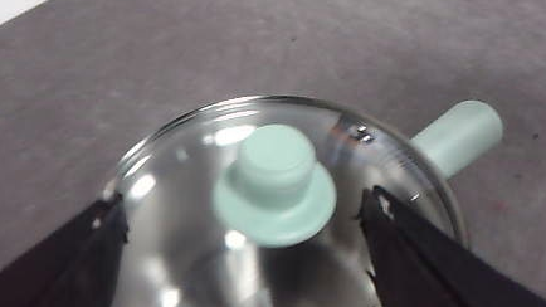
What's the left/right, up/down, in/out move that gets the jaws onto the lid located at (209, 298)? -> The displacement from the fingertips to the lid located at (209, 298) in the end-effector frame is 17 millimeters left, 122 millimeters down and 98 millimeters forward.
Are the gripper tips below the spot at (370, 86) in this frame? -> Yes.
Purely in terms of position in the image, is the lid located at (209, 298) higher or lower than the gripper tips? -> In the image, the lid located at (209, 298) appears lower than the gripper tips.
